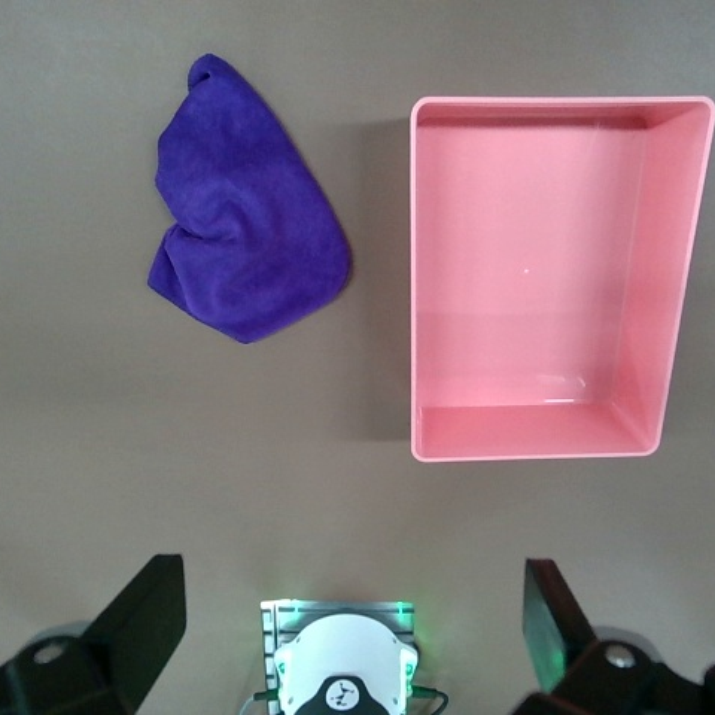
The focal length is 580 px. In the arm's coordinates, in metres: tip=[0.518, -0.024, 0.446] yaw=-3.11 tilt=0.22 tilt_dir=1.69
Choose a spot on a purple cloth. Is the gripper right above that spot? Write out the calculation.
Purple cloth: at (253, 256)
Going straight down, the gripper lands at: (373, 272)
Error right in the image ≈ -0.114 m
Error up in the image ≈ 0.021 m
Image right, in the arm's axes = (cos(yaw), sin(yaw)) = (cos(-3.11), sin(-3.11)) = (-1.000, -0.032)
Image up, in the arm's axes = (-sin(yaw), cos(yaw)) = (0.032, -1.000)
Move = error right × image right + error up × image up = -0.114 × (-1.000, -0.032) + 0.021 × (0.032, -1.000) = (0.115, -0.017) m
Target = tip + move = (0.518, -0.024) + (0.115, -0.017) = (0.633, -0.041) m
Distance to move = √(0.115² + (-0.017)²) = 0.116 m
Lined up (within 0.02 m)? 0.116 ≥ 0.02, so no
